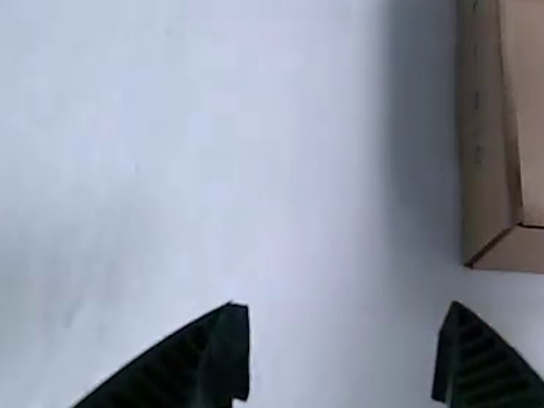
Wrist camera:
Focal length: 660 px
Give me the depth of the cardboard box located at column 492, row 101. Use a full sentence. The camera depth at the cardboard box located at column 492, row 101 is 23.1 centimeters.
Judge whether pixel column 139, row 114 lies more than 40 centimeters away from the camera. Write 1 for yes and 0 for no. 0
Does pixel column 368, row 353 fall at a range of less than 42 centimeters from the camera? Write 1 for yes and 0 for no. 1
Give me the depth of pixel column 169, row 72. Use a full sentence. The depth of pixel column 169, row 72 is 26.8 centimeters.
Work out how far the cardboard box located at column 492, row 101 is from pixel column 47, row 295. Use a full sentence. Measured in 3D, the distance from the cardboard box located at column 492, row 101 to pixel column 47, row 295 is 17.1 centimeters.
